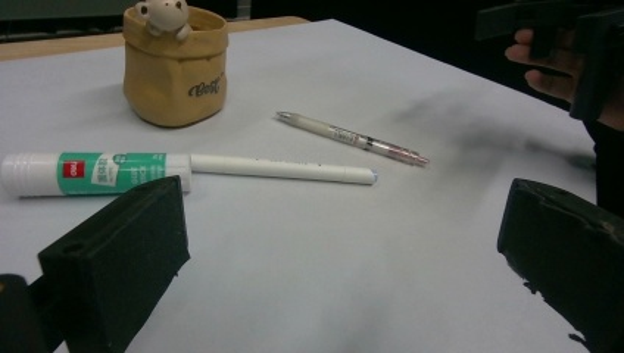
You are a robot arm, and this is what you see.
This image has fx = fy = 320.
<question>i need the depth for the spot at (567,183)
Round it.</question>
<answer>Approximately 33 centimetres</answer>
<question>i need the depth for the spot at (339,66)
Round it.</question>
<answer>Approximately 46 centimetres</answer>
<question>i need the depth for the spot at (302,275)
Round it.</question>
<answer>Approximately 18 centimetres</answer>
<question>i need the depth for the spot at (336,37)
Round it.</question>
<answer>Approximately 57 centimetres</answer>
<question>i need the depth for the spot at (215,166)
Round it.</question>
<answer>Approximately 23 centimetres</answer>
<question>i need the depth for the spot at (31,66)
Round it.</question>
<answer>Approximately 30 centimetres</answer>
